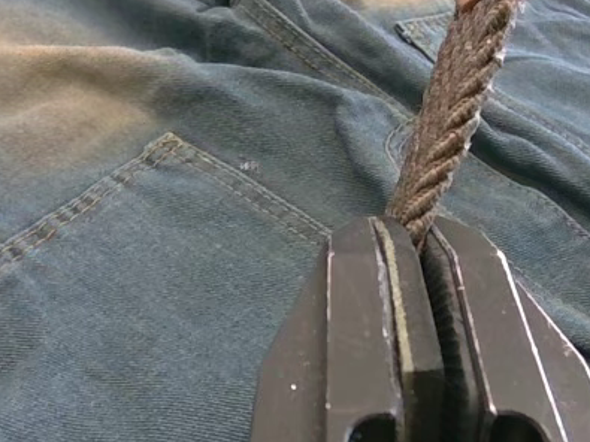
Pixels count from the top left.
- depth from camera for the belt at <466, 100>
I need it in inches.
- Its depth is about 3 inches.
- depth from camera for the spot at <587, 226>
I need it in inches.
- Its depth is about 8 inches.
- depth from camera for the spot at <477, 184>
I need it in inches.
- Its depth is about 9 inches.
- depth from camera for the spot at <138, 360>
I need it in inches.
- Its depth is about 7 inches.
